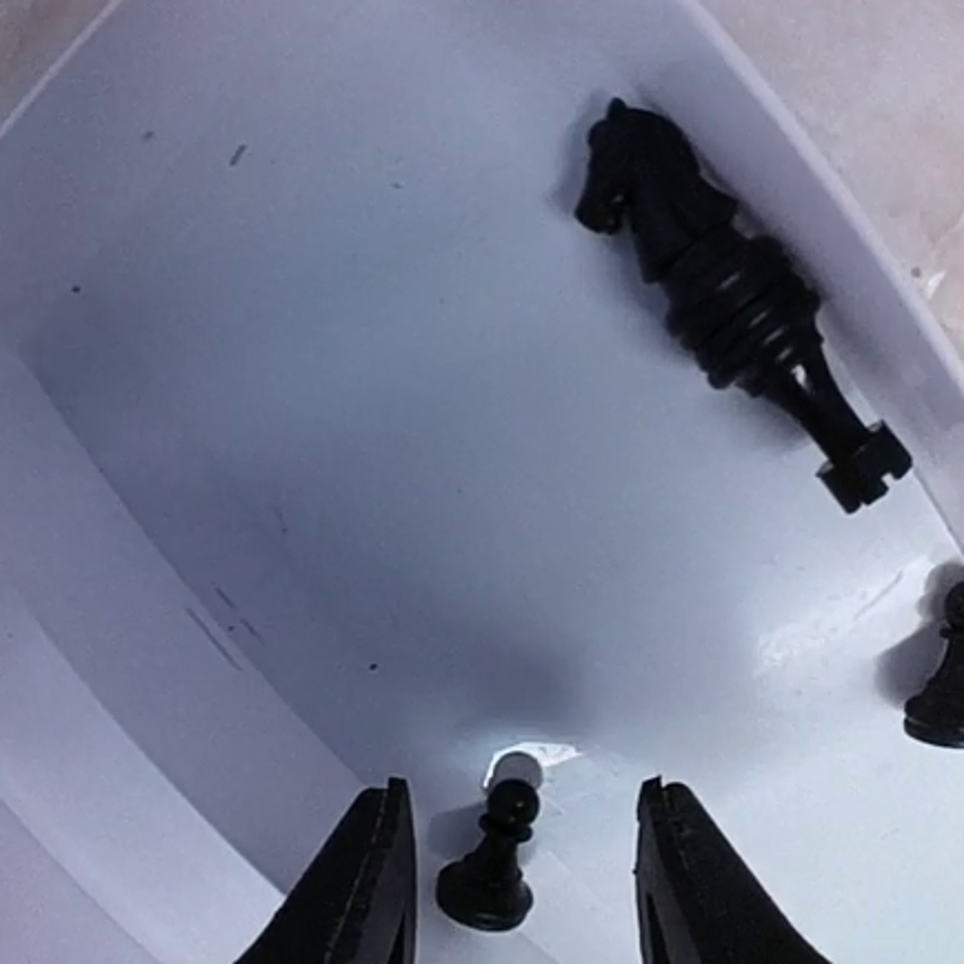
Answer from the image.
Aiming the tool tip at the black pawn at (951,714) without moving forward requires 2.5 inches right and 0.2 inches up.
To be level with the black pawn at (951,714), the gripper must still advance 0.3 inches.
